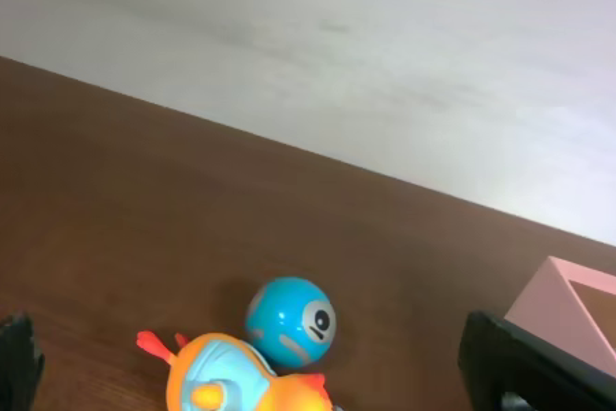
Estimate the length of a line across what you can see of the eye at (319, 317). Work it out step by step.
Actual size ≈ 2.6 cm
Edges: (319, 300), (319, 343)
Size in the image = 343 - 300 = 43 px
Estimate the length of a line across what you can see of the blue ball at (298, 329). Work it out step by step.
Actual size ≈ 5.5 cm
Edges: (260, 291), (323, 354)
Size in the image = sqrt((323 - 260)^2 + (354 - 291)^2) = 89 px
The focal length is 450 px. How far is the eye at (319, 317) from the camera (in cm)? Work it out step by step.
Depth = focal length * actual size / size in the image = 450 * 2.6 / 43 = 27.2 cm
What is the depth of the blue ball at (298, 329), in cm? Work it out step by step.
Depth = focal length * actual size / size in the image = 450 * 5.5 / 89 = 27.8 cm
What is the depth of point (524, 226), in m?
0.584
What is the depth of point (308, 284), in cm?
29.6
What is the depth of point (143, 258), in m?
0.365
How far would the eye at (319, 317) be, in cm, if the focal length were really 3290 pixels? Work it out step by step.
Depth = focal length * actual size / size in the image = 3290 * 2.6 / 43 = 198.9 cm
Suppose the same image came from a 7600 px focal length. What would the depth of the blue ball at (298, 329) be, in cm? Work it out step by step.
Depth = focal length * actual size / size in the image = 7600 * 5.5 / 89 = 469.7 cm
